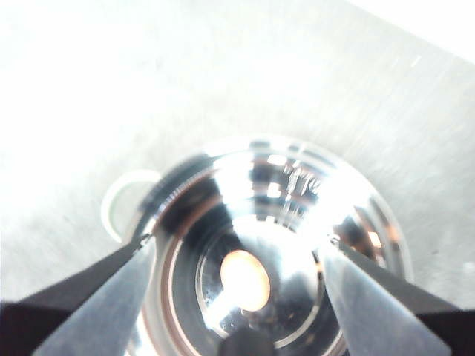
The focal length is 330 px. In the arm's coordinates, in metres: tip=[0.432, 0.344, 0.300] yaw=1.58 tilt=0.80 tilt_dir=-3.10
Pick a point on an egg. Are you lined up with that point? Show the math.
Egg: at (245, 279)
Going straight down, the gripper lands at: (249, 295)
Offset right in the image ≈ -0.004 m
Offset up in the image ≈ 0.017 m
Image right, in the arm's axes = (cos(yaw), sin(yaw)) = (cos(1.58), sin(1.58)) = (-0.009, 1.000)
Image up, in the arm's axes = (-sin(yaw), cos(yaw)) = (-1.000, -0.009)
Move = offset right × image right + offset up × image up = -0.004 × (-0.009, 1.000) + 0.017 × (-1.000, -0.009) = (-0.017, -0.004) m
New position = tip + move = (0.432, 0.344) + (-0.017, -0.004) = (0.415, 0.340) m
Length of the move = √((-0.017)² + (-0.004)²) = 0.017 m
Lined up (within 0.02 m)? 0.017 < 0.02, so yes
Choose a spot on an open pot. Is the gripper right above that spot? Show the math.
Open pot: at (274, 245)
Going straight down, the gripper lands at: (249, 295)
Offset right in the image ≈ 0.028 m
Offset up in the image ≈ 0.052 m
Image right, in the arm's axes = (cos(yaw), sin(yaw)) = (cos(1.58), sin(1.58)) = (-0.009, 1.000)
Image up, in the arm's axes = (-sin(yaw), cos(yaw)) = (-1.000, -0.009)
Move = offset right × image right + offset up × image up = 0.028 × (-0.009, 1.000) + 0.052 × (-1.000, -0.009) = (-0.052, 0.028) m
New position = tip + move = (0.432, 0.344) + (-0.052, 0.028) = (0.380, 0.372) m
Length of the move = √((-0.052)² + 0.028²) = 0.059 m
Lined up (within 0.02 m)? 0.059 ≥ 0.02, so no
